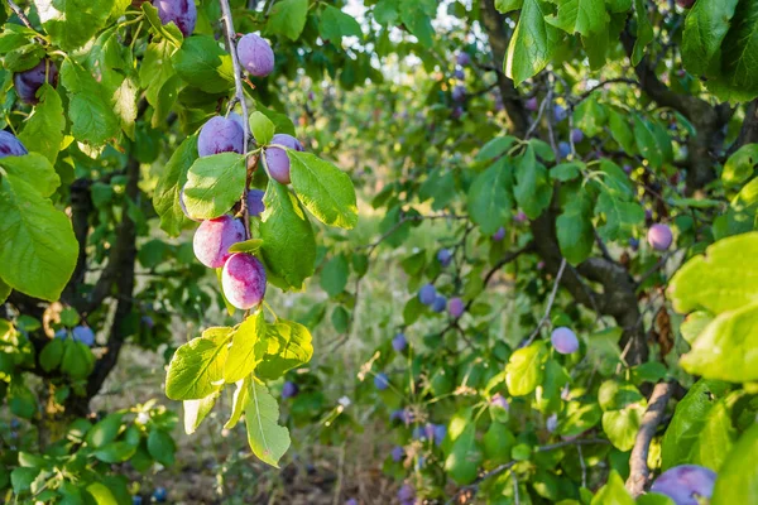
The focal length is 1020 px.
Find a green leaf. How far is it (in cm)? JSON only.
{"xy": [286, 239], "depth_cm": 72.7}
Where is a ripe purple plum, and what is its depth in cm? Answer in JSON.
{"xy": [243, 280], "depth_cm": 70.6}
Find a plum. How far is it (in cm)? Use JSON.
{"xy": [217, 240], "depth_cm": 72.6}
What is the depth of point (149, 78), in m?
0.888
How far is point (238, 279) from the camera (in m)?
0.705
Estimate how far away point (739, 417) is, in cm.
71.7
